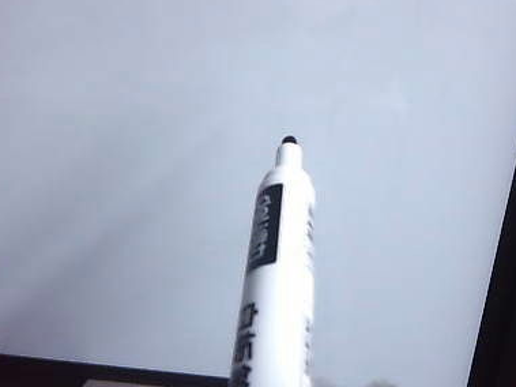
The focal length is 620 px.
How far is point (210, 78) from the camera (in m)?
0.408
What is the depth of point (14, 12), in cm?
39.8
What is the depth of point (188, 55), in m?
0.403
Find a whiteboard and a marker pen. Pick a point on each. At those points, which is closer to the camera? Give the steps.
Whiteboard: pixel (116, 18), depth ≈ 39.6 cm
Marker pen: pixel (270, 353), depth ≈ 10.4 cm
Depths: 10.4 < 39.6
Answer: marker pen
